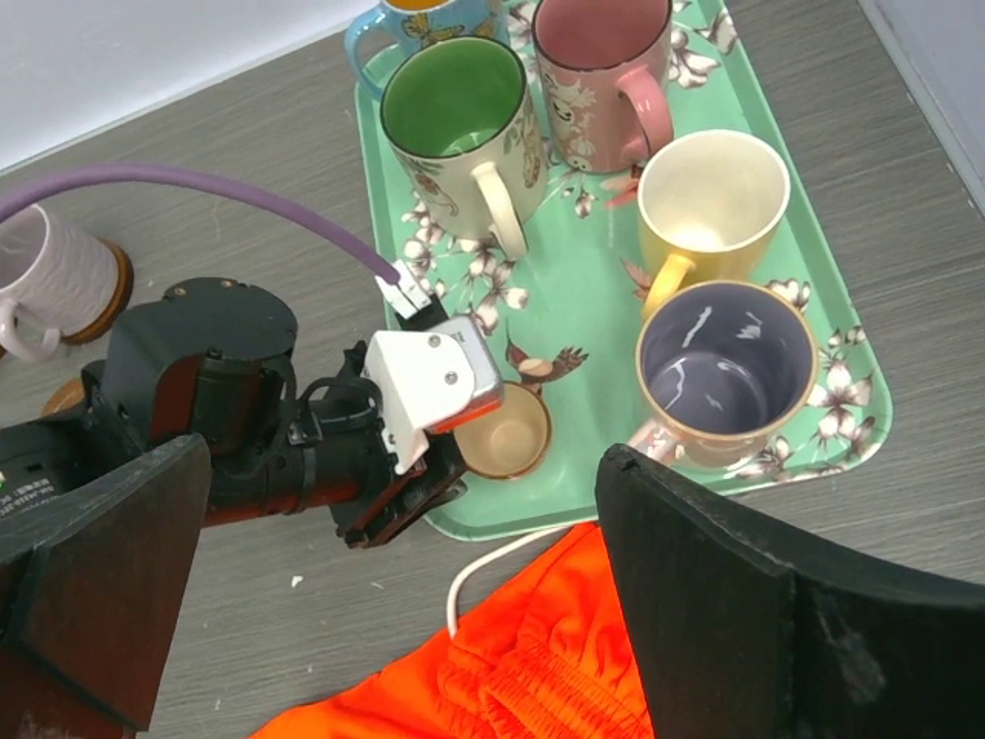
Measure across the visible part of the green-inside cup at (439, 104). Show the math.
Physical span ≈ 10.2 cm
Endpoints: (386, 136), (517, 58)
Span in pixels = sqrt((517 - 386)^2 + (136 - 58)^2) = 152 px
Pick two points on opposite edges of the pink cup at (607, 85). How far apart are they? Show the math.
Physical span ≈ 7.7 cm
Endpoints: (544, 86), (663, 85)
Span in pixels = sqrt((663 - 544)^2 + (86 - 85)^2) = 119 px
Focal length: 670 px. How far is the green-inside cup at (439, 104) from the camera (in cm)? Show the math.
Depth = focal length * physical span / span in pixels = 670 * 10.2 / 152 = 45.0 cm
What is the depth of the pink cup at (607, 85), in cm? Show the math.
Depth = focal length * physical span / span in pixels = 670 * 7.7 / 119 = 43.4 cm
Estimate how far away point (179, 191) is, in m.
0.658
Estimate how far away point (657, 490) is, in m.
0.115
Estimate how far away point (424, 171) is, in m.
0.456
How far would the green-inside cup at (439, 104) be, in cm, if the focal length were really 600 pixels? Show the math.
Depth = focal length * physical span / span in pixels = 600 * 10.2 / 152 = 40.3 cm
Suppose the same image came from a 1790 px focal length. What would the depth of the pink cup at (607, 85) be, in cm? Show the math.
Depth = focal length * physical span / span in pixels = 1790 * 7.7 / 119 = 115.8 cm
